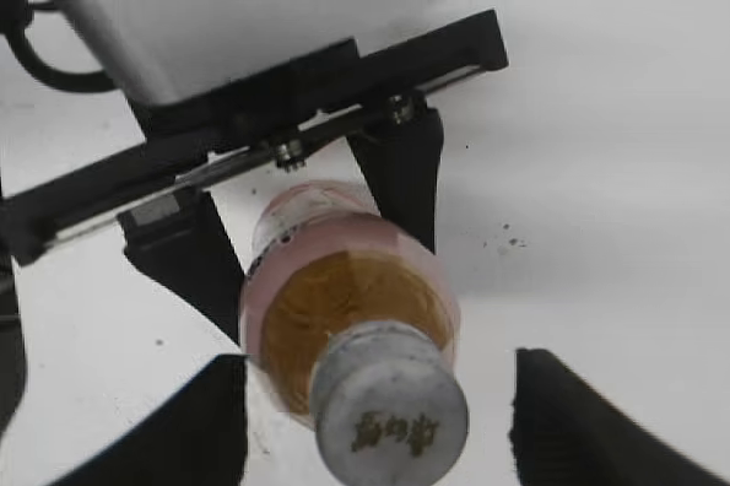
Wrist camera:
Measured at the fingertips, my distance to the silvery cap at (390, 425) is 0.011 m.
